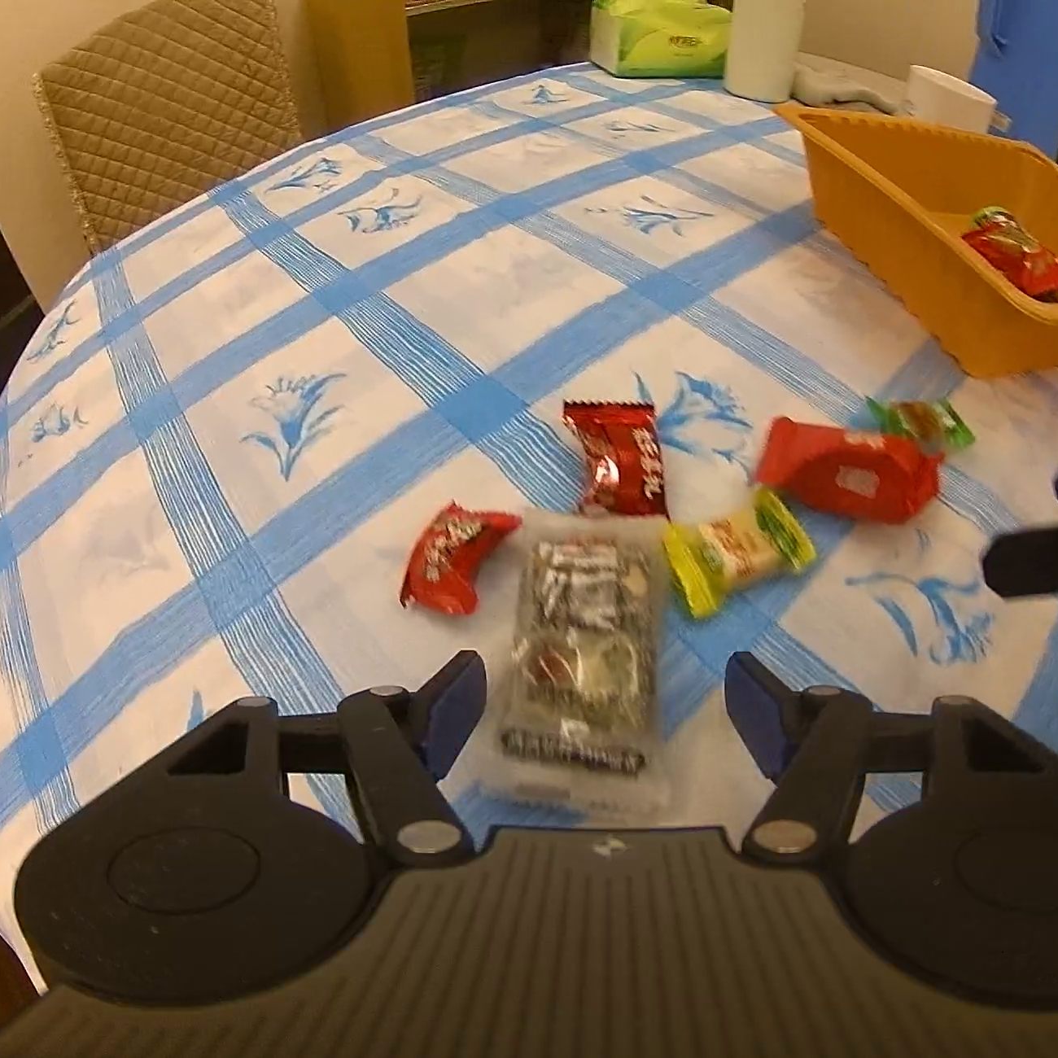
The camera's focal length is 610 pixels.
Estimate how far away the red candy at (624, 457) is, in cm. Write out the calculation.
True size ≈ 2.5 cm
Endpoints: (587, 464), (660, 452)
Size in the image = √((660 − 587)² + (464 − 452)²) = 74 px
Depth = focal length × true size ÷ size in the image = 610 × 2.5 ÷ 74 = 20.6 cm
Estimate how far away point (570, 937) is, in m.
0.046
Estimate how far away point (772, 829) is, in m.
0.061
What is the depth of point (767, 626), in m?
0.184
